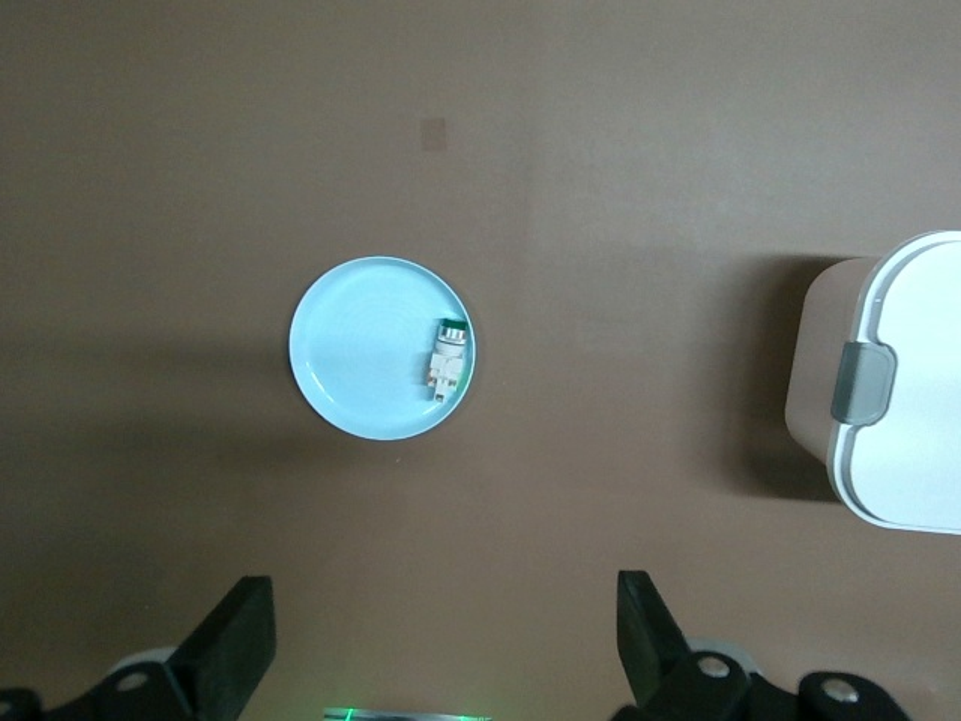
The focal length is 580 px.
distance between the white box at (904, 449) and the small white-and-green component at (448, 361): 0.387 metres.
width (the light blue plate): 0.186 metres.
